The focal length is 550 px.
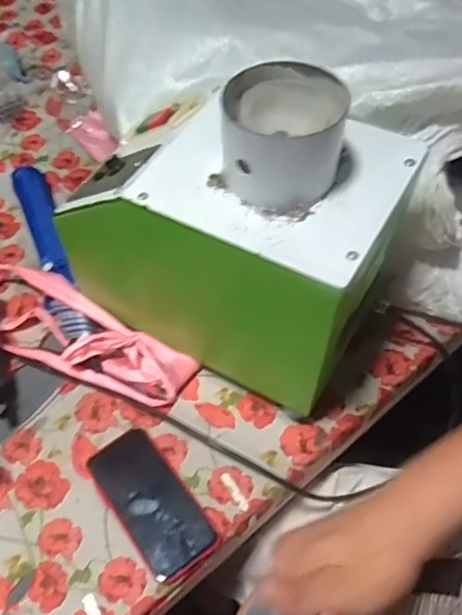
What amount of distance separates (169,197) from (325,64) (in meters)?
0.372

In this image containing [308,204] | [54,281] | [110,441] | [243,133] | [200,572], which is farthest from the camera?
[54,281]

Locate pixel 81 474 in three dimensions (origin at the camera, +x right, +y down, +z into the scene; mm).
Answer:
(-152, 170, 538)

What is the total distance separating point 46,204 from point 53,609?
0.476 m

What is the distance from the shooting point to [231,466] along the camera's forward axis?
1.796ft

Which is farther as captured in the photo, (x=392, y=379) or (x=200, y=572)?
(x=392, y=379)

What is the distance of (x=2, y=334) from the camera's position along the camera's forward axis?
628 mm

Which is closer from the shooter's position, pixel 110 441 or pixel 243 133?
pixel 243 133

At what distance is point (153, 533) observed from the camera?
50.2 centimetres

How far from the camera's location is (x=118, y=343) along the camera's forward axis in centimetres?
59.3

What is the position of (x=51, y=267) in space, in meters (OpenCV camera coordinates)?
(-0.214, -0.047, 0.642)

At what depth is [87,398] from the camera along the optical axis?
0.588 meters

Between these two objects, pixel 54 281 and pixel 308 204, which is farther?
pixel 54 281

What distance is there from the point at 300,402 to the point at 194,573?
0.191 m

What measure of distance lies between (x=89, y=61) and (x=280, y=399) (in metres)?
0.529

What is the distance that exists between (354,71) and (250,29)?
177 millimetres

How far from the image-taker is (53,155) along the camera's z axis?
2.629 feet

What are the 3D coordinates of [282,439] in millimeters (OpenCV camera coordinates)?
(51, 136, 566)

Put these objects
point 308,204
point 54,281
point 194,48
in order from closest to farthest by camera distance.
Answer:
1. point 308,204
2. point 54,281
3. point 194,48

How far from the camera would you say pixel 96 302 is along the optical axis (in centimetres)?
61.4

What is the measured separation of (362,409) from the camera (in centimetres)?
58.8

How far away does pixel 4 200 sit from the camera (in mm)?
749

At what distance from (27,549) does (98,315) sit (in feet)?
0.831
